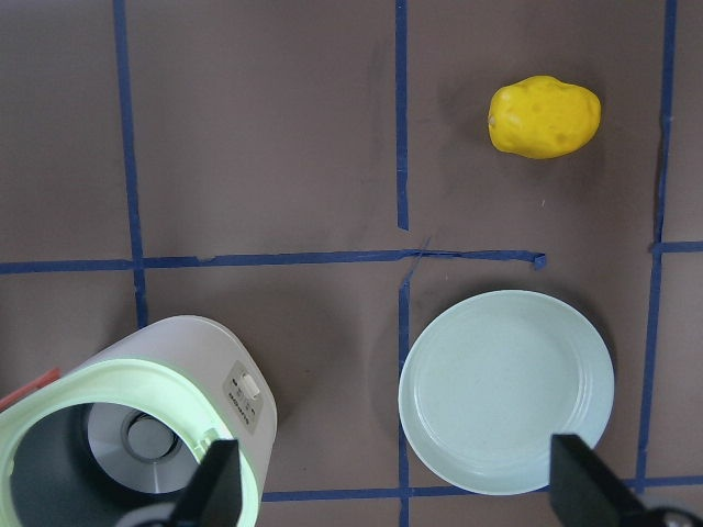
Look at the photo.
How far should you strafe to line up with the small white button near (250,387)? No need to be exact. 4 in to the left.
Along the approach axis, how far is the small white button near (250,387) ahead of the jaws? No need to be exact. 10 in.
